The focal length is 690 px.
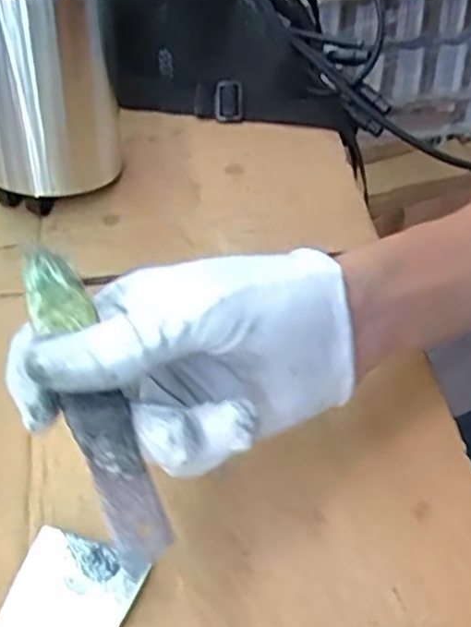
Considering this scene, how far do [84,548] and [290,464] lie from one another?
0.095 metres

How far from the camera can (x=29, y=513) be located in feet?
1.000

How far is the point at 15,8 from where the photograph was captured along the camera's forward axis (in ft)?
1.293

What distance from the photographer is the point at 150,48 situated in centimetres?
52.9

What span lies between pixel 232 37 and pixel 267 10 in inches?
1.19

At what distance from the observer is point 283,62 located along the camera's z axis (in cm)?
52.3

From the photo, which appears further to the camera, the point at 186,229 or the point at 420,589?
the point at 186,229

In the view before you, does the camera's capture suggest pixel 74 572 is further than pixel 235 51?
No

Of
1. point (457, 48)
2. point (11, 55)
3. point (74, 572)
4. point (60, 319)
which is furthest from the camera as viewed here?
point (457, 48)

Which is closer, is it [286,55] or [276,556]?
[276,556]

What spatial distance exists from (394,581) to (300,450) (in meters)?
0.070

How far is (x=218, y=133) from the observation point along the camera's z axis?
510mm

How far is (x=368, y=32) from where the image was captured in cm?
156.3

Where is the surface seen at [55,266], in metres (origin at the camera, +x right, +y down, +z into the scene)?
(-0.068, -0.017, 0.269)

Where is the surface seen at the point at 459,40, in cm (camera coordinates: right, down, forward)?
(51.9, -62.3, 163.8)

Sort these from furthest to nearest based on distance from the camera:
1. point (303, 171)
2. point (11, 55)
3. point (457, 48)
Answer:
point (457, 48) > point (303, 171) > point (11, 55)

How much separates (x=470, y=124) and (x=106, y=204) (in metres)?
1.531

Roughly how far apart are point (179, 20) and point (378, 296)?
327 mm

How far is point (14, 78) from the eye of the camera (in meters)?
0.424

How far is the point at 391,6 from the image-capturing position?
1.576 metres

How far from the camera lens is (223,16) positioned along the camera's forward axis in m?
0.511

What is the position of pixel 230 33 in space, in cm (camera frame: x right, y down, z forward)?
(-0.2, -19.7, 51.6)

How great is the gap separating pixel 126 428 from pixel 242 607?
10.3 cm
